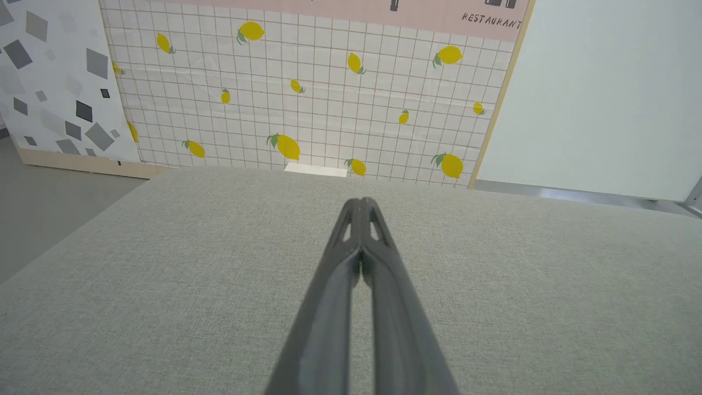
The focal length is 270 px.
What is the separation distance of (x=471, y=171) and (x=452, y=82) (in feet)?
1.096

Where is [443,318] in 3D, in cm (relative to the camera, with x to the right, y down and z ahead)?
(8.2, 11.4, 23.3)

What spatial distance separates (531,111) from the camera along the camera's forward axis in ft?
3.408

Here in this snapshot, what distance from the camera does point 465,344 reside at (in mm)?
212

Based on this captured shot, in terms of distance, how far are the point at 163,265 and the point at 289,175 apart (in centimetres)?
24.2

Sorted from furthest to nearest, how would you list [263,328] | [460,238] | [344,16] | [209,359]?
[344,16], [460,238], [263,328], [209,359]

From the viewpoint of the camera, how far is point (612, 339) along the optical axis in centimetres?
22.2

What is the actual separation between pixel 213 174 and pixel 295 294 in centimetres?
29.3

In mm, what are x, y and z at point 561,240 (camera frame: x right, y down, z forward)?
(282, 70, 349)

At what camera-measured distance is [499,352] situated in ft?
0.682

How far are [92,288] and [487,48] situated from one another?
1.001 meters

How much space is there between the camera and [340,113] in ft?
3.003

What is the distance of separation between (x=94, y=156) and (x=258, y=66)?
0.796 meters

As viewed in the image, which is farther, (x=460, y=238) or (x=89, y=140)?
(x=89, y=140)

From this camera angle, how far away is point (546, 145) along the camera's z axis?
3.617ft

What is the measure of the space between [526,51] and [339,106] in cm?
69.0

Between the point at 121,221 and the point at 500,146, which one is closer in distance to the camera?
the point at 121,221

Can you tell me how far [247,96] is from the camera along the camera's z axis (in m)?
0.899

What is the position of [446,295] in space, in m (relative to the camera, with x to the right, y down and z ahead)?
(0.092, 0.102, 0.254)

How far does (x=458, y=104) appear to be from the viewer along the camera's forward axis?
88.0cm

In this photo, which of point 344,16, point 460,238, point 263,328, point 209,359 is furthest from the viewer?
point 344,16

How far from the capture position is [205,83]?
883 mm

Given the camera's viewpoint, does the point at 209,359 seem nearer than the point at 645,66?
Yes
